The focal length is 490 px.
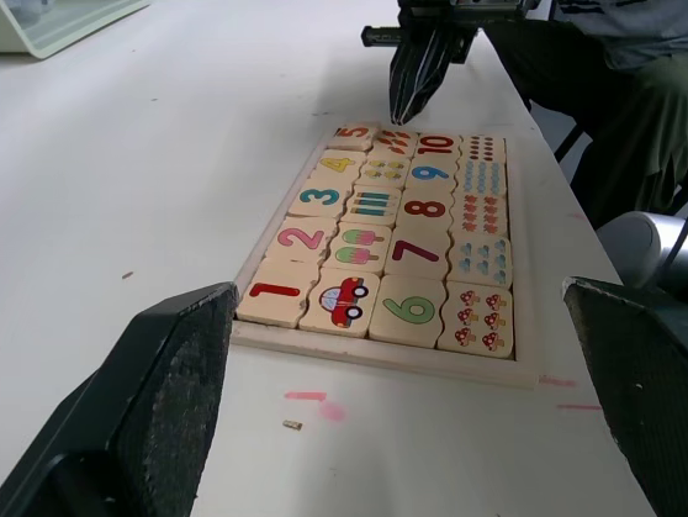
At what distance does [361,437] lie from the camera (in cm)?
16.1

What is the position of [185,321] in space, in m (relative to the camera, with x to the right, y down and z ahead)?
(-0.024, 0.009, 0.074)

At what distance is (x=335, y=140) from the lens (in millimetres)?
325

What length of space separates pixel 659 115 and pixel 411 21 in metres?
0.693

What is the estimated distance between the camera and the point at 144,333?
0.227ft

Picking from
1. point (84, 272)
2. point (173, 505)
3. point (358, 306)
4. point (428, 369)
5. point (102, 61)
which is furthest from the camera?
point (102, 61)

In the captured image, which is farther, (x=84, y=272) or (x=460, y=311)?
(x=84, y=272)

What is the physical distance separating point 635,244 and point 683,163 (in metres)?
0.552

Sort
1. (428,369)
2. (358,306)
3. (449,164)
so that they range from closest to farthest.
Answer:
(428,369)
(358,306)
(449,164)

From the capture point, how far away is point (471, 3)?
30.1 centimetres

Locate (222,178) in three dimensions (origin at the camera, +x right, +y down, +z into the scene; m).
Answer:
(-0.074, -0.049, 0.298)

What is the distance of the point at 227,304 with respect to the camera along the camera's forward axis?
94 millimetres

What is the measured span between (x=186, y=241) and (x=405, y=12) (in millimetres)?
208

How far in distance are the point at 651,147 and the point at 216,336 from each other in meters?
0.933

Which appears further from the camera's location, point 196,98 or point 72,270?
point 196,98

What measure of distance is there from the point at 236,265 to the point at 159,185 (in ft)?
0.324

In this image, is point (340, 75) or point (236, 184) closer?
point (236, 184)

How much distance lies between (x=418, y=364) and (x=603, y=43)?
103.5cm

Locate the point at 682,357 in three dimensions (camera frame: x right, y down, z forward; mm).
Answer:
(47, 14, 65)

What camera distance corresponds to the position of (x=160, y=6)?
666 millimetres

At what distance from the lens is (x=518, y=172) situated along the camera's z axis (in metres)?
0.285

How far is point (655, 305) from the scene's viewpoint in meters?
0.075

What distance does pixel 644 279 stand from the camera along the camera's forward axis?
15.35 inches
